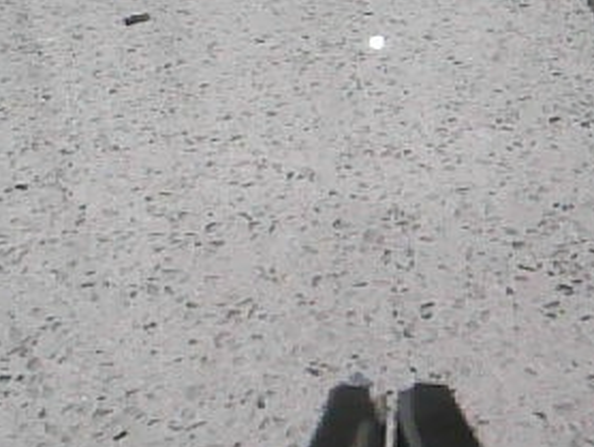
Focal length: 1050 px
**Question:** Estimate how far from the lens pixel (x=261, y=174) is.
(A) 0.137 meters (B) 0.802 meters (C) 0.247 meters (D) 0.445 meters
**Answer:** (C) 0.247 meters

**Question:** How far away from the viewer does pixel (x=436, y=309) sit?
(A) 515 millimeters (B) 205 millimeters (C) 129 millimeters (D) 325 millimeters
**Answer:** (B) 205 millimeters

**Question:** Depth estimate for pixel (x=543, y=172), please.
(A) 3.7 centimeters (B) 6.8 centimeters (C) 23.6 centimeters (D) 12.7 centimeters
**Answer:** (C) 23.6 centimeters

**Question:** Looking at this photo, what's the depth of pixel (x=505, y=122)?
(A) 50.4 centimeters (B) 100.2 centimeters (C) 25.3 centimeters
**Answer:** (C) 25.3 centimeters

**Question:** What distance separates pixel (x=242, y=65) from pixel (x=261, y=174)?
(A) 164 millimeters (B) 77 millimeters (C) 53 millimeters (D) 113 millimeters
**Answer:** (C) 53 millimeters

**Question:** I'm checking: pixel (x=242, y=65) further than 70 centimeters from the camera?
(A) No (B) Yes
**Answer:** (A) No

